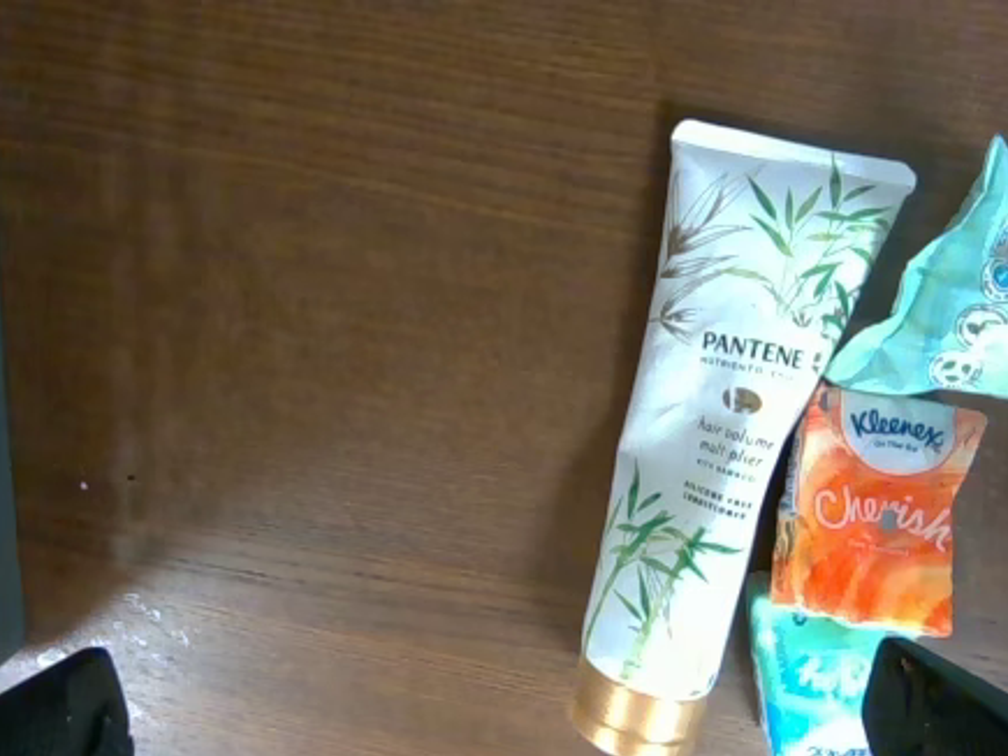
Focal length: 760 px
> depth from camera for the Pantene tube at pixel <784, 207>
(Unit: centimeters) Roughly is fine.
Somewhere near 23 centimeters.
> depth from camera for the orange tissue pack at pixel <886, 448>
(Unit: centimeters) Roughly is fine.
Somewhere near 24 centimeters.
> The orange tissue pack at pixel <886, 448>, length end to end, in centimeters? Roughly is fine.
7 centimeters end to end.
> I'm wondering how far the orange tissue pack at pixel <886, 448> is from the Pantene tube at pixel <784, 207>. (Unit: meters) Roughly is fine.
roughly 0.08 meters
